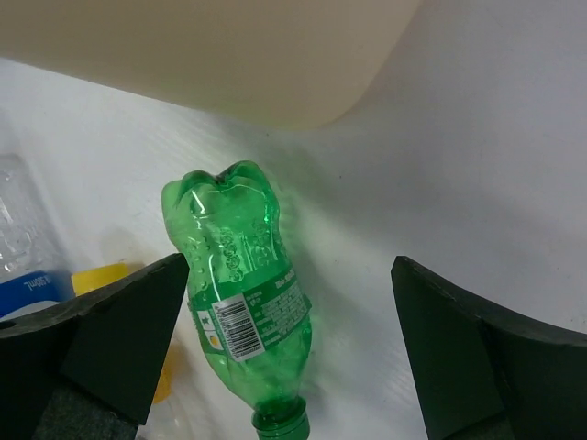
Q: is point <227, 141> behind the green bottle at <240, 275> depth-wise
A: yes
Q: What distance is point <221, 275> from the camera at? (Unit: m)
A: 0.172 m
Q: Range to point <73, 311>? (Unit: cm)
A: 8.7 cm
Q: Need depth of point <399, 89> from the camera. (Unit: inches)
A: 8.0 in
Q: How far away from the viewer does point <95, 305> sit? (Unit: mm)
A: 91 mm
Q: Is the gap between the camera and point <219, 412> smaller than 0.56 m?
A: yes
